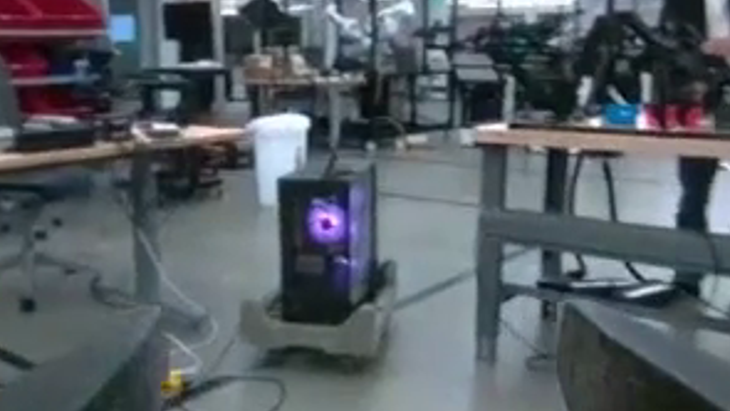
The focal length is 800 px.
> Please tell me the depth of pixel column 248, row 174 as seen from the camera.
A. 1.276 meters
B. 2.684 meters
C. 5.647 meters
C.
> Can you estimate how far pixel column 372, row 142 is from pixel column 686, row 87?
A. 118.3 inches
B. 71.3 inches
A.
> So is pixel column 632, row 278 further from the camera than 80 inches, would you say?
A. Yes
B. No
A.
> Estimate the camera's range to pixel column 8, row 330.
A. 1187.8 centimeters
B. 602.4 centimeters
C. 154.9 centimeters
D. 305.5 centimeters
D.
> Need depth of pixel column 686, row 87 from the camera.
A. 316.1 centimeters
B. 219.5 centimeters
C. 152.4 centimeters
B.
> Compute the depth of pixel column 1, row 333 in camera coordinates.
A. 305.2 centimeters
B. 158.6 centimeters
A.
